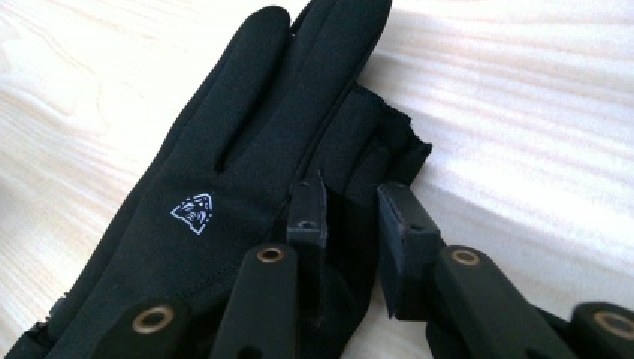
Question: Does the spot at (554, 274) sit beyond the 4.8 cm mark from the camera?
Answer: yes

Question: please estimate depth for the spot at (444, 268)
Answer: 6.4 cm

Question: When you look at this picture and think about how far things are from the camera, which would you say is nearer, the spot at (489, 48) or the spot at (96, 202)?
Answer: the spot at (489, 48)

Question: The spot at (473, 223) or the spot at (401, 15): which one is farther away from the camera?
Answer: the spot at (401, 15)

Question: Estimate the real-world distance between the spot at (473, 223) and the spot at (489, 48).
Answer: 6.7 cm

Question: From the camera, how far is the spot at (386, 329)?
Answer: 10.4 cm

Question: How far is it from the spot at (96, 202) over to the spot at (554, 274)?
Answer: 18.8 cm

